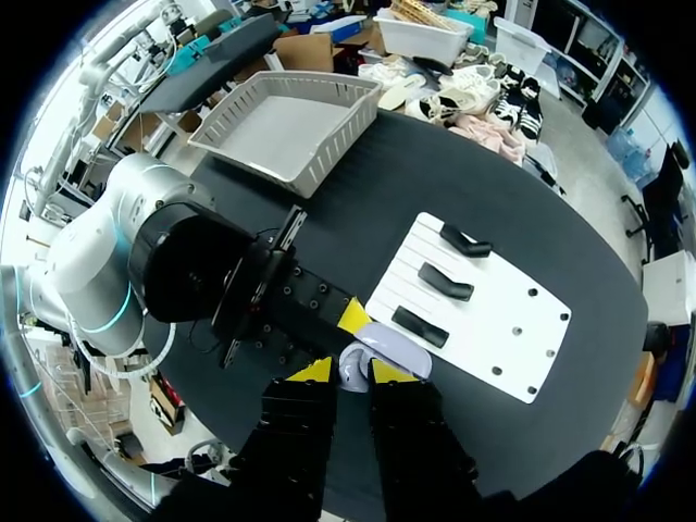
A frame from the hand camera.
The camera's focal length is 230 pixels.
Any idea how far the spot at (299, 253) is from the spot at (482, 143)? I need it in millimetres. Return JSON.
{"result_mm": 572}

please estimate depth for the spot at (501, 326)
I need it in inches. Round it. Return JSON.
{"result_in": 10}

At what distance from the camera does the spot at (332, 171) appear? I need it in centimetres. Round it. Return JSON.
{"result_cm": 35}

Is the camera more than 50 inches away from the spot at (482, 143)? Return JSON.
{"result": false}

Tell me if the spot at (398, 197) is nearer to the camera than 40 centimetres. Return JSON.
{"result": true}

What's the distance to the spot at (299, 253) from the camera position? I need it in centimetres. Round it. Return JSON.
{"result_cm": 33}

